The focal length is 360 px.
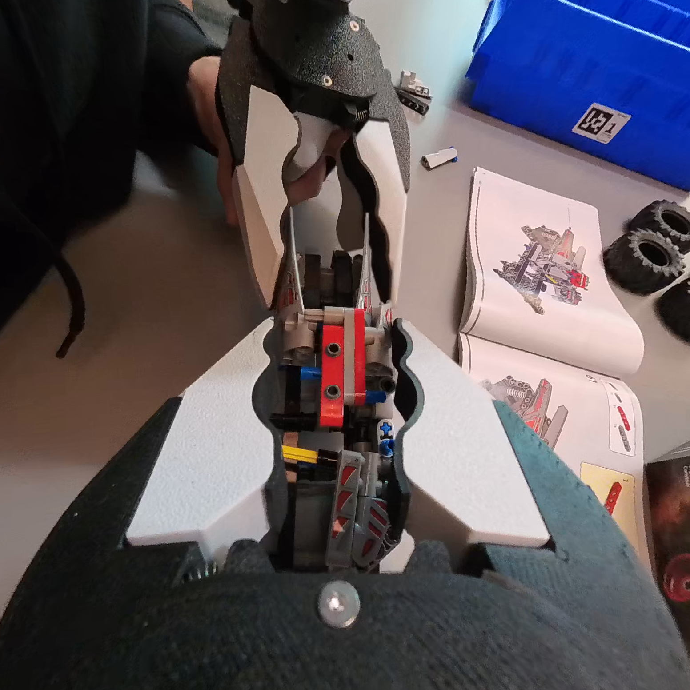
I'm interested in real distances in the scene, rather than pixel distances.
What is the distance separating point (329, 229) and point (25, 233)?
194mm

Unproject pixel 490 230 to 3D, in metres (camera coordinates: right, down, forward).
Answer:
(0.126, -0.099, 0.315)

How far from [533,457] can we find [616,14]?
63.0 centimetres

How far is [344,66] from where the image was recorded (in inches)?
7.45

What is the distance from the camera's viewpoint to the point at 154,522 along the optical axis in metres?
0.06

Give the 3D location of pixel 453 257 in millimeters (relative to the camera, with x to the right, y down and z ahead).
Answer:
(89, -71, 297)

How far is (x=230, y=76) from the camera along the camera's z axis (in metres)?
0.17

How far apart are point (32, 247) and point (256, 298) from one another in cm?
13.6

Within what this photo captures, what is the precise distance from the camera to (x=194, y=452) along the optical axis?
7.6cm

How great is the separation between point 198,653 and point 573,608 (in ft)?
0.17

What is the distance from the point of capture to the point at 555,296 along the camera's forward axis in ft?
0.88

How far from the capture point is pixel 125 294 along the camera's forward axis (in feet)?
0.75

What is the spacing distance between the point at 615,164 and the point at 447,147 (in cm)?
20.0

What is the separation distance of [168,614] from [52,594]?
0.02 metres

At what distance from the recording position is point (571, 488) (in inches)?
2.76

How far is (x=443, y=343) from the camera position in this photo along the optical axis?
257 mm

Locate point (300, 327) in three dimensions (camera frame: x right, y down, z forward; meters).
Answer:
(-0.018, -0.007, 0.149)

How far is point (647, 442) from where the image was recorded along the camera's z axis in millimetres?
249
